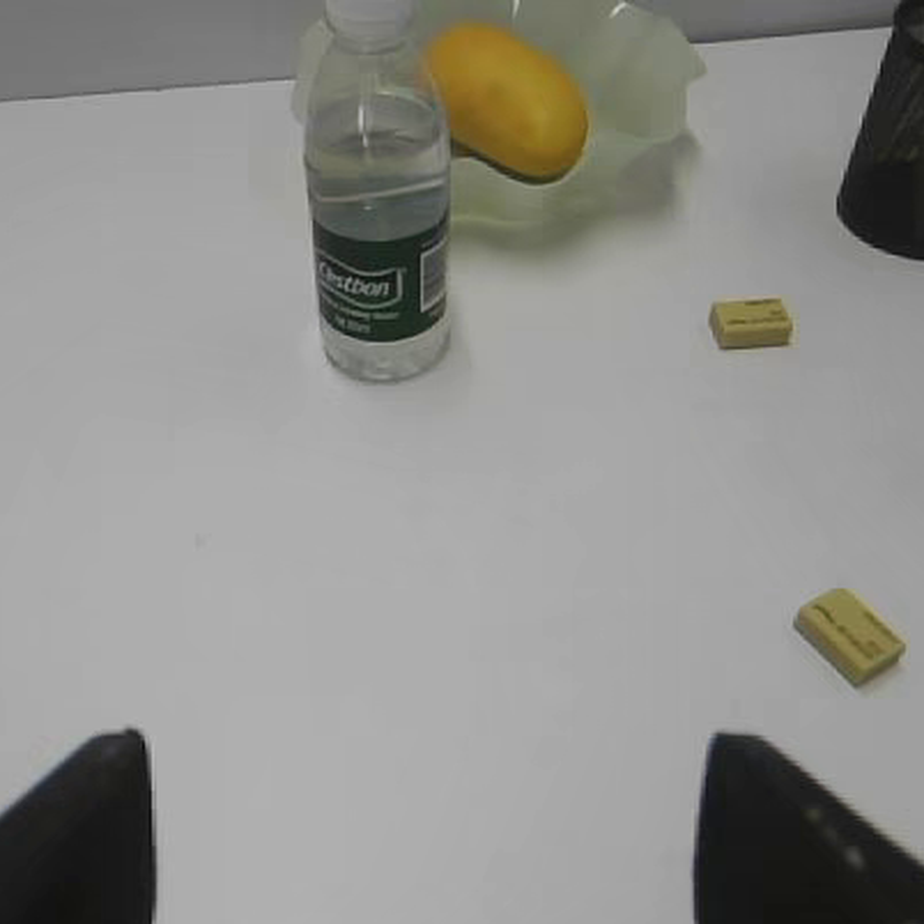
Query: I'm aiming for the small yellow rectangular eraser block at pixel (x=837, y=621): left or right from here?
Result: right
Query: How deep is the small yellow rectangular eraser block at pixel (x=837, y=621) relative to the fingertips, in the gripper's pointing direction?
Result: about 26.6 centimetres
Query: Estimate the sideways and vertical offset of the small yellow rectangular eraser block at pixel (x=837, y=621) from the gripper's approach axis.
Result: 15.5 centimetres right, 11.2 centimetres down
